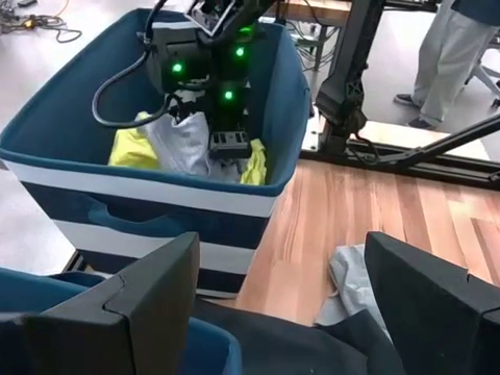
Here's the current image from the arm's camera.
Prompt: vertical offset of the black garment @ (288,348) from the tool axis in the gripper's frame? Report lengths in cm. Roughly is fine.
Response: Down 25 cm

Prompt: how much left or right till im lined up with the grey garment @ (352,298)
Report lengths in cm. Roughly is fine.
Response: Right 13 cm

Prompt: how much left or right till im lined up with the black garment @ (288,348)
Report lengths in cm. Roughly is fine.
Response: Right 3 cm

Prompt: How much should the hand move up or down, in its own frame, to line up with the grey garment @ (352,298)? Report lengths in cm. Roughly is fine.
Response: Down 26 cm

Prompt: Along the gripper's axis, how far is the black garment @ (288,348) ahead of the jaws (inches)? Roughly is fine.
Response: 8 in

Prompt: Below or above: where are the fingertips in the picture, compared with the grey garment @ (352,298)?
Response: Above

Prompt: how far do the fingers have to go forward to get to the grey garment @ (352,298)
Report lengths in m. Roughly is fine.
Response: 0.31 m

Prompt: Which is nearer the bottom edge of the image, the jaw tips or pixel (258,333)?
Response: Pixel (258,333)

